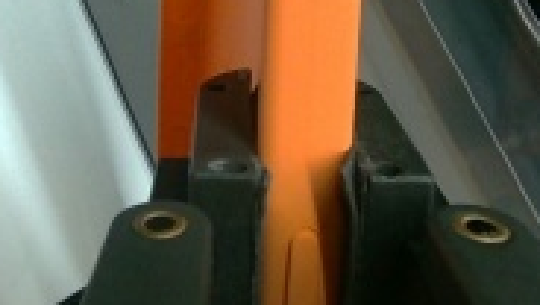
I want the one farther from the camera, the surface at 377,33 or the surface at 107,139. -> the surface at 107,139
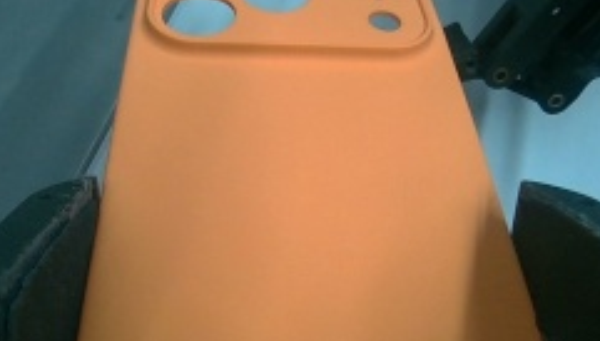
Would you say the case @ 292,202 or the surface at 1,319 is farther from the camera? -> the case @ 292,202
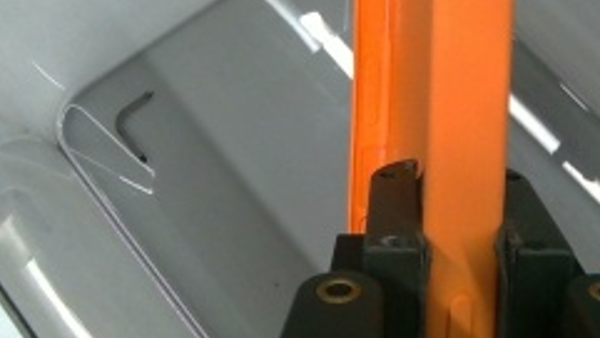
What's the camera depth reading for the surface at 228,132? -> roughly 0.211 m
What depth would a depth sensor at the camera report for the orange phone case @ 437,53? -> roughly 0.071 m
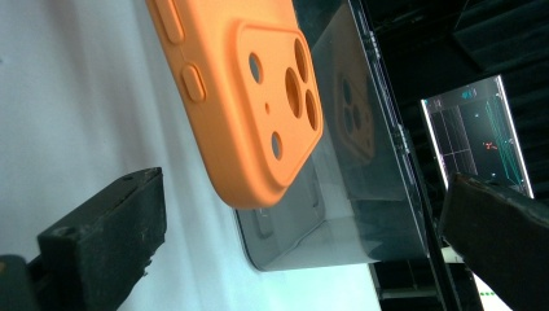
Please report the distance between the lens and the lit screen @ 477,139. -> roughly 1.346 m
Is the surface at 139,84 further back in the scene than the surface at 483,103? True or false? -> false
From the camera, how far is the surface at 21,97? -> roughly 0.092 m
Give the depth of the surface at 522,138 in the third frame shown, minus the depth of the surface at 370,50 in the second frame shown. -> 0.087 m
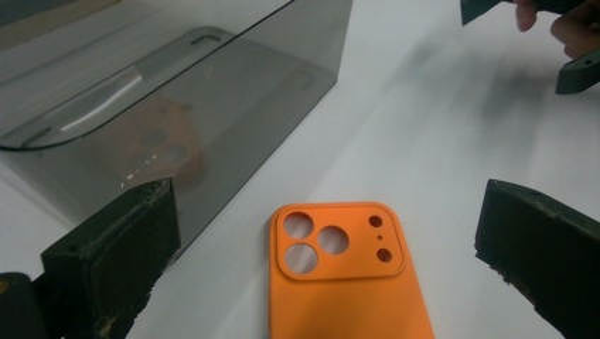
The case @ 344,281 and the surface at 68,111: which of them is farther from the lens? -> the surface at 68,111
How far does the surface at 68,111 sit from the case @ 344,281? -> roughly 0.237 m
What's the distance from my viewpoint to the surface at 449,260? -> roughly 0.177 m
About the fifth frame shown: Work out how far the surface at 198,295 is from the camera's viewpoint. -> roughly 0.157 m
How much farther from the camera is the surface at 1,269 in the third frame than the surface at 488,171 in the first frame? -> 0.059 m
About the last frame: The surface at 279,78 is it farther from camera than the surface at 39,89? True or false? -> false
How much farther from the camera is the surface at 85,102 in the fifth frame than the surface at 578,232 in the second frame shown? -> 0.160 m
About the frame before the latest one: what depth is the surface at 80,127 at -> roughly 0.106 m
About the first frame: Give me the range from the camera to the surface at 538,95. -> roughly 0.310 m
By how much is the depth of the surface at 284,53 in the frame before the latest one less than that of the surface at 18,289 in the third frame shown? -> 0.120 m
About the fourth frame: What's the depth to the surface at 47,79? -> roughly 0.101 m
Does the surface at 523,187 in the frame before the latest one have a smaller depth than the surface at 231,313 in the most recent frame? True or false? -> false
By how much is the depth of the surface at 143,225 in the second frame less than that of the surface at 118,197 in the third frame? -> 0.123 m
